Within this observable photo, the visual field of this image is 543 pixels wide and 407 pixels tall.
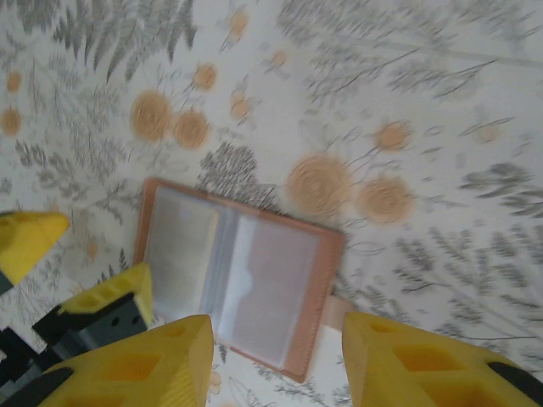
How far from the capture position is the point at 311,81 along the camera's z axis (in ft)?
0.698

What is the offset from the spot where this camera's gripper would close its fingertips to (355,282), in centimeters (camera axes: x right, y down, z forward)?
(5.0, 1.5, 11.5)

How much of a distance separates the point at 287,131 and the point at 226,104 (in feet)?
0.167

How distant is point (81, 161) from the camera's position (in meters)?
0.293

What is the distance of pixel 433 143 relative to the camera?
188mm

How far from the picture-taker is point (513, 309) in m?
0.177

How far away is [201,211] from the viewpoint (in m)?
0.248

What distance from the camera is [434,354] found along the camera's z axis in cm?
7.0

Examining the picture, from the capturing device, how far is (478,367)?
0.201 ft

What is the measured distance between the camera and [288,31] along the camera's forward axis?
21.7 cm

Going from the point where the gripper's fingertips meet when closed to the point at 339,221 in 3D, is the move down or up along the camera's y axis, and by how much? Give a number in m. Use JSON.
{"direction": "up", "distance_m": 0.024}

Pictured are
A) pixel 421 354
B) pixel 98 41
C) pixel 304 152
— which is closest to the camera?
pixel 421 354

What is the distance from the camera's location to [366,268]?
20.6cm

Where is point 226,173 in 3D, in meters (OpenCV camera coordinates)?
(-0.034, -0.021, 0.239)

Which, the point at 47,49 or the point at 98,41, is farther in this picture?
the point at 47,49

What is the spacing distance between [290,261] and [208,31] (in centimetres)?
17.5

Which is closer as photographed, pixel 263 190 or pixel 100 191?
pixel 263 190

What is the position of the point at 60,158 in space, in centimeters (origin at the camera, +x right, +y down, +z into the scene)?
(-19.7, -4.2, 30.3)

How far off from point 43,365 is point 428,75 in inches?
10.51

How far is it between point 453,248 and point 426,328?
0.166ft

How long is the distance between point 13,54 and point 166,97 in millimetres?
195

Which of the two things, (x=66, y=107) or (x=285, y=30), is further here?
(x=66, y=107)

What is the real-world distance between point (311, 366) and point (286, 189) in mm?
121

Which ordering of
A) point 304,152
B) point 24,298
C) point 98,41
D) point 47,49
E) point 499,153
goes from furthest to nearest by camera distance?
point 24,298, point 47,49, point 98,41, point 304,152, point 499,153

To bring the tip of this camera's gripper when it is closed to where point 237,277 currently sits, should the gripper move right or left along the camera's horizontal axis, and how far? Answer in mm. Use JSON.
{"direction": "left", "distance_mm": 28}

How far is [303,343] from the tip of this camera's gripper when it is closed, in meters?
0.144

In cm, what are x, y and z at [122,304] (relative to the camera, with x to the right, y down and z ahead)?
(-8.8, 5.9, 19.1)
